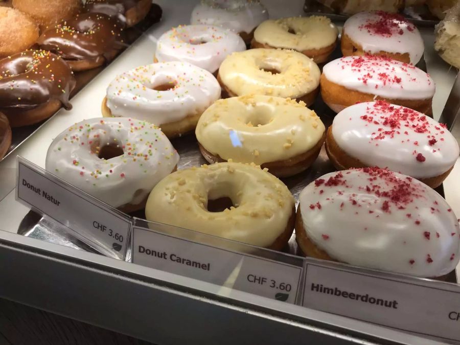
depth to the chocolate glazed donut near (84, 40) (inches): 24.1
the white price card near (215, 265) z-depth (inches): 14.8
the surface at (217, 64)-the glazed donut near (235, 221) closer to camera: glazed donut near (235, 221)
